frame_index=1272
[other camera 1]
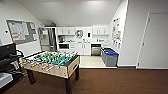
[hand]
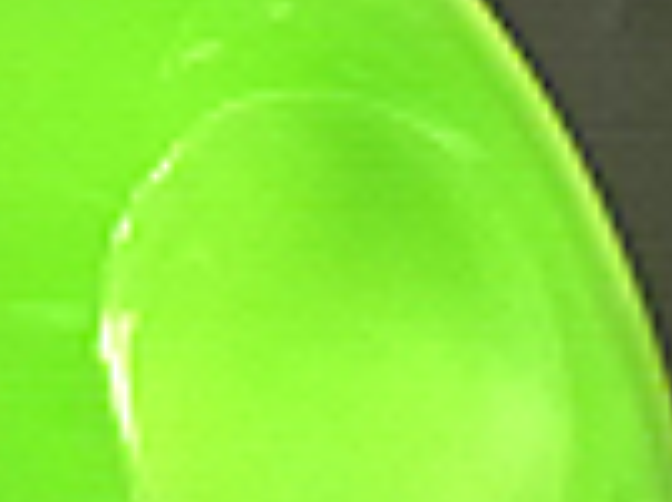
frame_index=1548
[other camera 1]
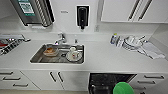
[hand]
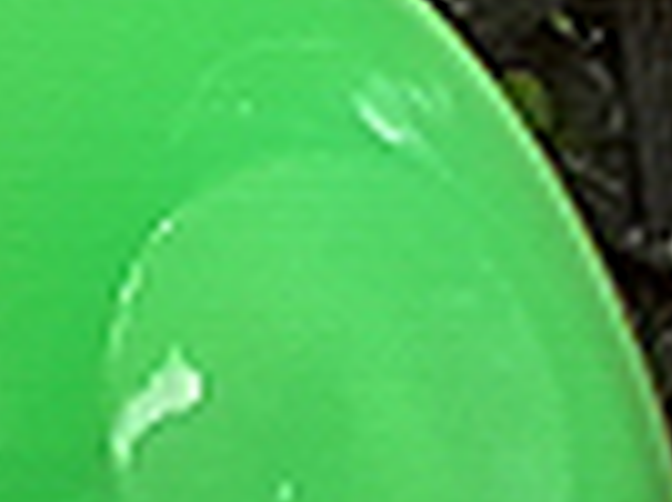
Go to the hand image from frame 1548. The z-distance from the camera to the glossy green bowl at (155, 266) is 19.5 cm.
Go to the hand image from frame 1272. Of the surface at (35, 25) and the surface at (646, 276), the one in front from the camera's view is the surface at (35, 25).
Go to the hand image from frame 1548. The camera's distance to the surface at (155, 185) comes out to 19.0 cm.
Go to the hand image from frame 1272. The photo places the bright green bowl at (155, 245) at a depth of 18.1 cm.
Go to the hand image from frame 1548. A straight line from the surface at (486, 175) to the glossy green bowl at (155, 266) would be 10.1 cm long.
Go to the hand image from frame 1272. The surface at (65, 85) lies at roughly 18.2 cm from the camera.
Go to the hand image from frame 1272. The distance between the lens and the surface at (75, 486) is 19.0 cm.
